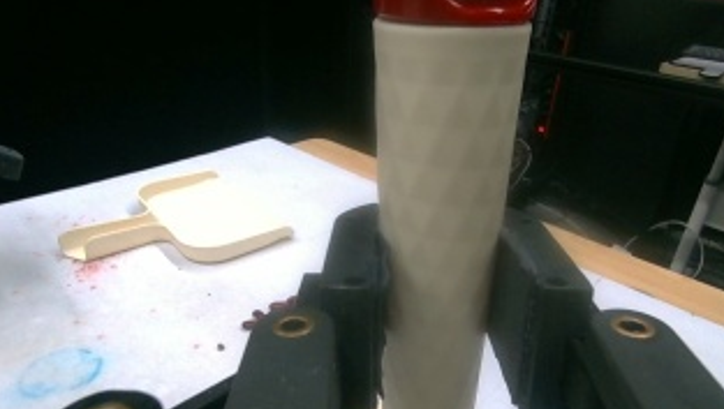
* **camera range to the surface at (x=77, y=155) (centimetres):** 115.2
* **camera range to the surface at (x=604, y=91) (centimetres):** 180.8
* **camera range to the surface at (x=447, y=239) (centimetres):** 8.4
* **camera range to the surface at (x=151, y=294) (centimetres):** 42.0
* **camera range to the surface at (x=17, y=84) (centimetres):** 103.9
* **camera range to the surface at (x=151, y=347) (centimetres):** 36.4
